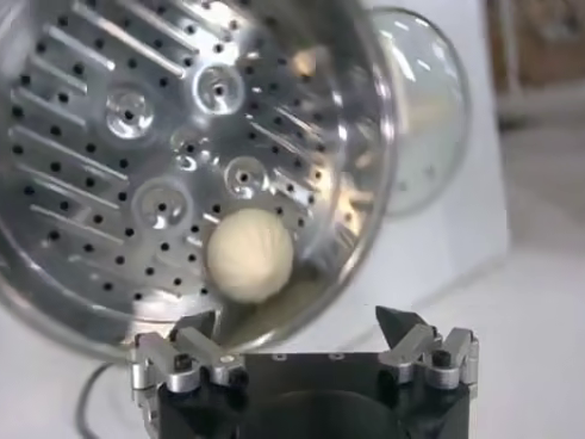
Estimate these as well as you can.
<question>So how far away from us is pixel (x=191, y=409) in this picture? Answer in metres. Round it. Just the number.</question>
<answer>0.13</answer>
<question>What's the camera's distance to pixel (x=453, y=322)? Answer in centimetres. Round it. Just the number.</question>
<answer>58</answer>
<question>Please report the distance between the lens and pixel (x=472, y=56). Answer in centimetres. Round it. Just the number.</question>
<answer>62</answer>
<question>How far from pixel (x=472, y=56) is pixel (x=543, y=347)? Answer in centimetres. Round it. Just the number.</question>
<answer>43</answer>
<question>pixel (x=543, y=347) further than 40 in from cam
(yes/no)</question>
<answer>no</answer>
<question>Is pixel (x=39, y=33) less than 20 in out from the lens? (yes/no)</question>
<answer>yes</answer>
